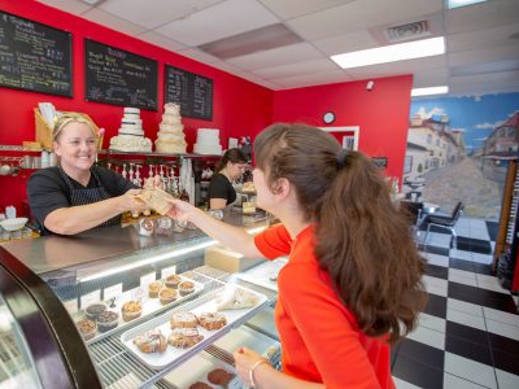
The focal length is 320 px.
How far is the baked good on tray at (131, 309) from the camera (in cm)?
166.5
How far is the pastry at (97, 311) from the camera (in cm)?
159.3
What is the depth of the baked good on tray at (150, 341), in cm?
145.8
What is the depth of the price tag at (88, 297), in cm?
160.5
